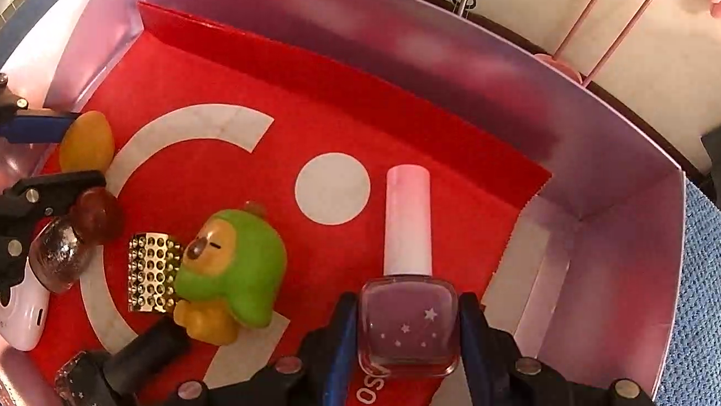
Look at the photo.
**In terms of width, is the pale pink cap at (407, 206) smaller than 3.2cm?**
Yes.

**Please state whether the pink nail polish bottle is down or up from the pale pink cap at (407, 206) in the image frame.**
Down.

